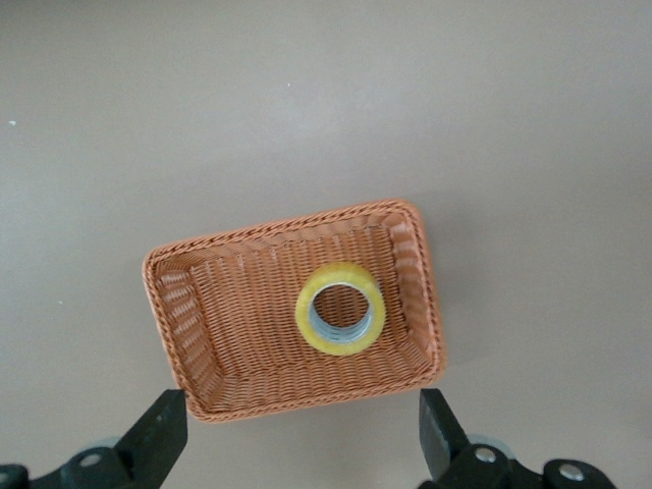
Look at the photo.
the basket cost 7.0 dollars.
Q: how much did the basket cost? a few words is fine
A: 7.0 dollars
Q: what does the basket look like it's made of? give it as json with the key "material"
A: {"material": "wicker"}
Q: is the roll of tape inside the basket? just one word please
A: yes
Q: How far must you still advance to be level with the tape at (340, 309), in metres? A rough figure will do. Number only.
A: 0.37
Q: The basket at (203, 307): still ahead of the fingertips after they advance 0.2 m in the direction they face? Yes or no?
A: Yes
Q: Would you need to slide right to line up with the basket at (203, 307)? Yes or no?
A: No
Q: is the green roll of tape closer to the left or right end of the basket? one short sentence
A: the roll is actually yellow, and it's closer to the right end.
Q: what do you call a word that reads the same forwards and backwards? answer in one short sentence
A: it's called a palindrome.
